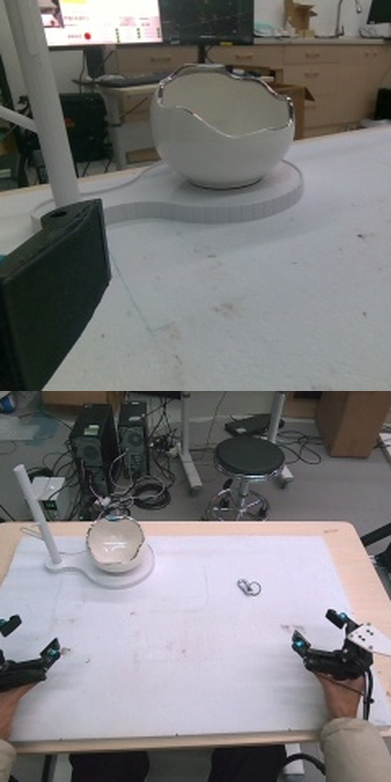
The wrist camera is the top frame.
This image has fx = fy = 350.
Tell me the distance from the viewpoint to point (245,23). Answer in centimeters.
188.1
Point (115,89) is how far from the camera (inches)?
56.9
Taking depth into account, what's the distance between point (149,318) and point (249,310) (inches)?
2.2
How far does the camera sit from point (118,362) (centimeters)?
17.1
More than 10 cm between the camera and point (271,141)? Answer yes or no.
yes
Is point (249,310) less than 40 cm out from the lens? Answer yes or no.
yes
